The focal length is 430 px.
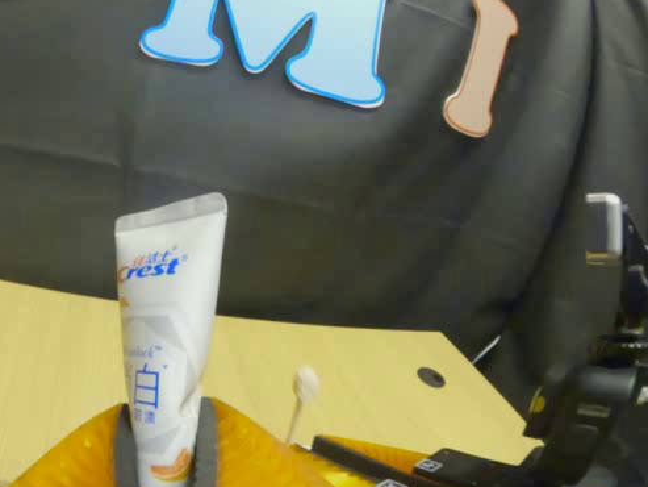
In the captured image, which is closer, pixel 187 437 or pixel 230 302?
pixel 187 437

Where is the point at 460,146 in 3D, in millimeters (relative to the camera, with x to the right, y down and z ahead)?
(301, -216, 837)

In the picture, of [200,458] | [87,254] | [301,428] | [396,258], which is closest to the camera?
[200,458]

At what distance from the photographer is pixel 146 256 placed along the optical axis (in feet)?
0.34

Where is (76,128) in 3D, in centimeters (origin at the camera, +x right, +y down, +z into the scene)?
(-37.3, -20.9, 54.7)

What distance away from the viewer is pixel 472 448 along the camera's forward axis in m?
0.55

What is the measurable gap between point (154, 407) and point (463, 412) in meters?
0.68

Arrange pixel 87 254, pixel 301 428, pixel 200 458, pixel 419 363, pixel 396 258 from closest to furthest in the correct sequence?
1. pixel 200 458
2. pixel 301 428
3. pixel 87 254
4. pixel 419 363
5. pixel 396 258

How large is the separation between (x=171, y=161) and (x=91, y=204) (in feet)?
0.52

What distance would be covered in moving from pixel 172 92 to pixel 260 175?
0.21 meters

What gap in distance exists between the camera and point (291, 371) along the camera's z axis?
58.6cm

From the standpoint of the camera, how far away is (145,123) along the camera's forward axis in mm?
592

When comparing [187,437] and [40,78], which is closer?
[187,437]

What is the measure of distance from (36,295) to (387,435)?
0.56m

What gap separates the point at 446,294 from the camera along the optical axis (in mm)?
1011

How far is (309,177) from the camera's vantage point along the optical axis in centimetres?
73.0

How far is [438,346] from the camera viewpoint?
859 mm

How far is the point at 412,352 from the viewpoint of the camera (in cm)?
79.3

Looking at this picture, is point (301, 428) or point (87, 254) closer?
point (301, 428)

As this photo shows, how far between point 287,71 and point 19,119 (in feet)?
1.47

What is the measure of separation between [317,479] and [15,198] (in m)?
0.69

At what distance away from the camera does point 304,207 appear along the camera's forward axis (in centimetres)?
74.9

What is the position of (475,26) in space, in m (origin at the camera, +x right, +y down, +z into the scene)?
(0.369, -0.485, 0.745)
